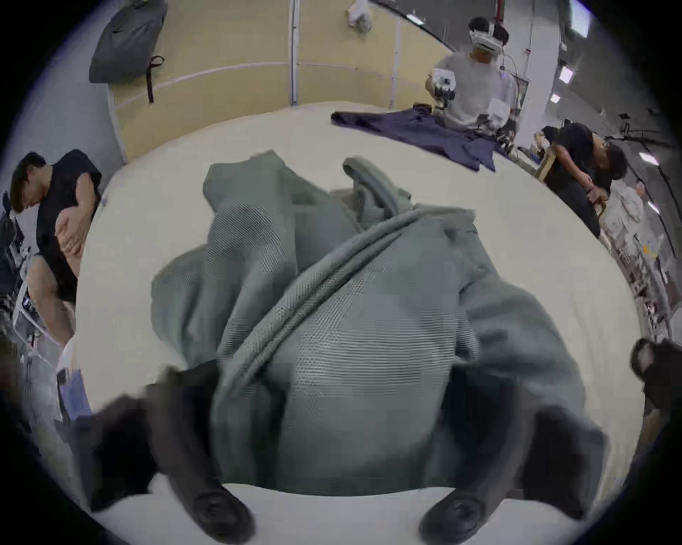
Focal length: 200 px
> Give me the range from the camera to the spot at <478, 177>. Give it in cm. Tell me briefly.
In camera coordinates, the spot at <478, 177> has a depth of 33.2 cm.
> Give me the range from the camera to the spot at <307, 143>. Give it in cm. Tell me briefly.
In camera coordinates, the spot at <307, 143> has a depth of 36.4 cm.
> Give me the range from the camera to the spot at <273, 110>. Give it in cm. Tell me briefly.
In camera coordinates, the spot at <273, 110> has a depth of 89.3 cm.
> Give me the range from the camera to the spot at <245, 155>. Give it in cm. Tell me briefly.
In camera coordinates, the spot at <245, 155> has a depth of 32.8 cm.
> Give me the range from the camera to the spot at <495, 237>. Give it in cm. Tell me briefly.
In camera coordinates, the spot at <495, 237> has a depth of 21.6 cm.
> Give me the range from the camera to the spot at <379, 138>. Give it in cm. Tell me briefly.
In camera coordinates, the spot at <379, 138> has a depth of 41.1 cm.
